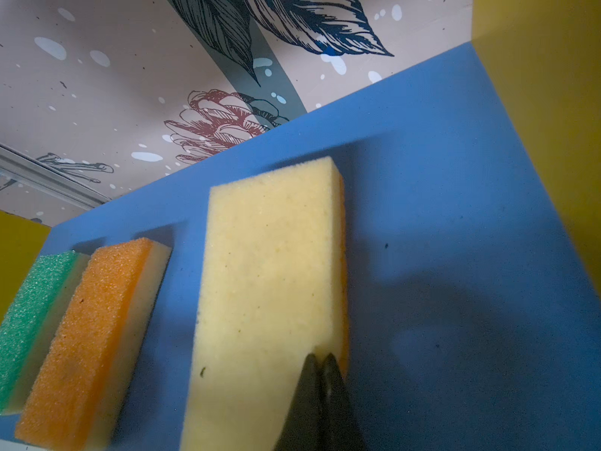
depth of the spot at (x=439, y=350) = 0.092m.
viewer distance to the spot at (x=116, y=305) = 0.175m.
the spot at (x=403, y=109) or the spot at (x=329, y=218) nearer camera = The spot at (x=329, y=218).
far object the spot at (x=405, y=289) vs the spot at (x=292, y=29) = The spot at (x=292, y=29).
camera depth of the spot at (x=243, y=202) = 0.129m.
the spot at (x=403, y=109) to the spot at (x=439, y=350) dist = 0.123m.
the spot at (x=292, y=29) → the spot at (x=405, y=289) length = 0.331m.
